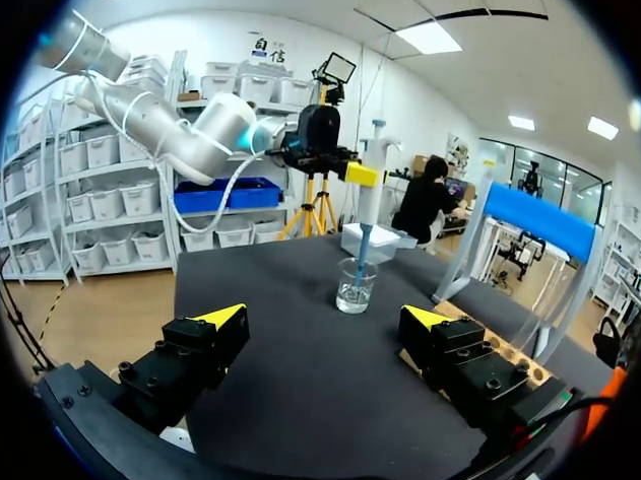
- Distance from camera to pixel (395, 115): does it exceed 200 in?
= no
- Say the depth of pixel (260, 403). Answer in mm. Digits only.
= 191
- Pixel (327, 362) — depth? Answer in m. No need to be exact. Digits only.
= 0.26
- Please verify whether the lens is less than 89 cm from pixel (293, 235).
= no
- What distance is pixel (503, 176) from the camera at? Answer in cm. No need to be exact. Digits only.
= 384
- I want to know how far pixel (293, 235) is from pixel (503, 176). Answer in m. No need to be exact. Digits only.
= 5.49
